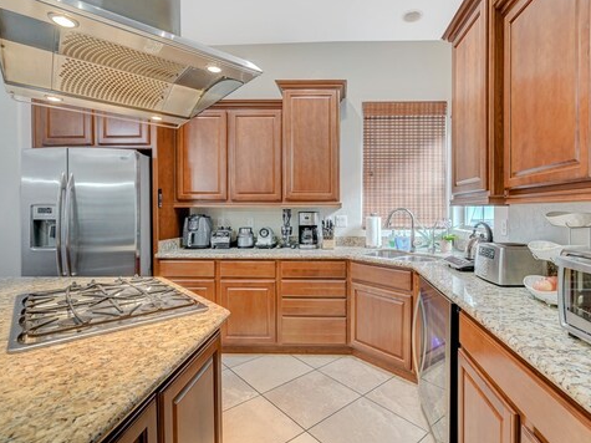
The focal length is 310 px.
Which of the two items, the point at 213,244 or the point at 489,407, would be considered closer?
the point at 489,407

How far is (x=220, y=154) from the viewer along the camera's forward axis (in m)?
3.00

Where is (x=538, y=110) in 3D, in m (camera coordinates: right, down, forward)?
(1.01, -0.46, 1.16)

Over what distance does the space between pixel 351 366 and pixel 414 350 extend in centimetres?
61

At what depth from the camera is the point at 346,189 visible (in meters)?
3.14

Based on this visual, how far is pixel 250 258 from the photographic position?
269 cm

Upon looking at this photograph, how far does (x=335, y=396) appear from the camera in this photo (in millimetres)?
2085

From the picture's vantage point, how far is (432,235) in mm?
2661

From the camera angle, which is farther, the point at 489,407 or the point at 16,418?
the point at 489,407

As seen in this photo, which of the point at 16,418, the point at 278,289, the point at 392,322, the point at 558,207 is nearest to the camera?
the point at 16,418

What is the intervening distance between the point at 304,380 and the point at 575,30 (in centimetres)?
243

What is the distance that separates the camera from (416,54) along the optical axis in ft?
9.58

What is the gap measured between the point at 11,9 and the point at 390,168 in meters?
2.71

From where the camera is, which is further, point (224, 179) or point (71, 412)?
point (224, 179)

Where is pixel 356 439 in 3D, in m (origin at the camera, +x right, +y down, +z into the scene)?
(0.34, 1.18, 1.69)

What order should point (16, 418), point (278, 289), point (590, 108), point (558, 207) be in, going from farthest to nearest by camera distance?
point (278, 289) > point (558, 207) > point (590, 108) > point (16, 418)

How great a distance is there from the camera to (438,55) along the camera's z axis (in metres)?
2.88

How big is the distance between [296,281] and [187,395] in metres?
1.70

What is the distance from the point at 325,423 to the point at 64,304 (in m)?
1.45

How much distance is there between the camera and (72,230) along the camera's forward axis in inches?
103

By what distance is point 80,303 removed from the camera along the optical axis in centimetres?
132

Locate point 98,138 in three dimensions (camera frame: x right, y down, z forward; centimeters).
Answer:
(-166, -72, 290)

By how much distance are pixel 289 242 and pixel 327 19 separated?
6.76 feet
